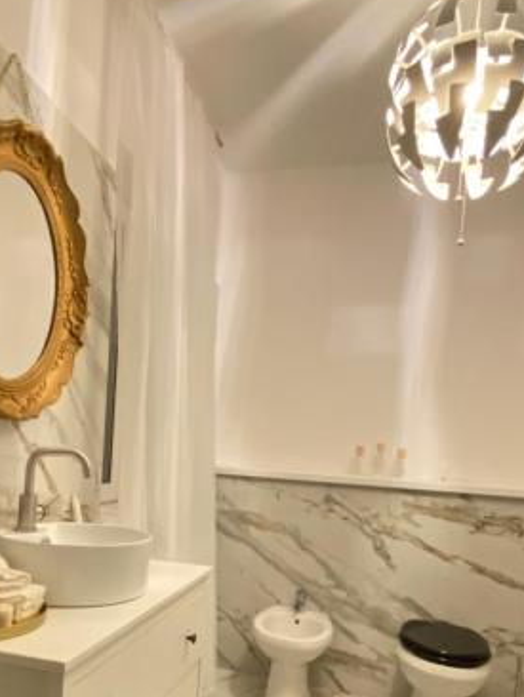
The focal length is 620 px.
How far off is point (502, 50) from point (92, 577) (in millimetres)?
1447

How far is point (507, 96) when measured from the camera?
1591mm

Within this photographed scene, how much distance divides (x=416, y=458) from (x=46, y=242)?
202 cm

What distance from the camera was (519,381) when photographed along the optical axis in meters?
3.03

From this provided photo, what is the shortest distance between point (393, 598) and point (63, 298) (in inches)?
80.7

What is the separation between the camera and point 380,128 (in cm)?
303

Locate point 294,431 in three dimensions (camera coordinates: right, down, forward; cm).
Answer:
(16, 44, 318)

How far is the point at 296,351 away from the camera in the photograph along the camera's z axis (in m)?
3.26

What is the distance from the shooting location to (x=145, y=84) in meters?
2.26

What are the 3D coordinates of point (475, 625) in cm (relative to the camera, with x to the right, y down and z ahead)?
(97, 126, 272)

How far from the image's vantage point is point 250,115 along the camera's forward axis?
9.63ft

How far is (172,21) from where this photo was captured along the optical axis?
2394 mm

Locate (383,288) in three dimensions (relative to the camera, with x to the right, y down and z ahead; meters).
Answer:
(0.57, -0.25, 3.24)

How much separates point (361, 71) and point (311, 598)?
7.26 feet

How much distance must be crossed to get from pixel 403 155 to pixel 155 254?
0.86 meters

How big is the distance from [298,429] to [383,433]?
1.37ft

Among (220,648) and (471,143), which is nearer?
(471,143)

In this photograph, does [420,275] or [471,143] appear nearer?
[471,143]

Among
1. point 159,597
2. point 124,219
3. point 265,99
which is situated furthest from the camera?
point 265,99

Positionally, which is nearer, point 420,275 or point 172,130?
point 172,130

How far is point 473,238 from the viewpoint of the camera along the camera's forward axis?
10.5 ft

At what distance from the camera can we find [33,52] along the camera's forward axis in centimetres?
176

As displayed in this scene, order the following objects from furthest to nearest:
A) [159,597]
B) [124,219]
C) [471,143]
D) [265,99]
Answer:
[265,99] → [124,219] → [471,143] → [159,597]
